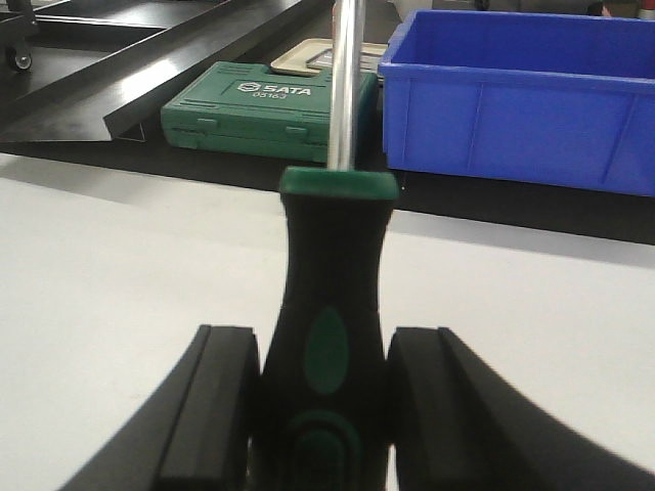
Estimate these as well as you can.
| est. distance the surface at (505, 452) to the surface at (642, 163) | 761 millimetres. |
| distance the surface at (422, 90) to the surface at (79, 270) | 535 millimetres. |
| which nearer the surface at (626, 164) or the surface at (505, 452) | The surface at (505, 452). |
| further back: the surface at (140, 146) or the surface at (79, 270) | The surface at (140, 146). |
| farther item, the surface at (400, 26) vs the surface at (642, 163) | The surface at (400, 26). |
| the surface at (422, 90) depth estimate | 725 millimetres. |
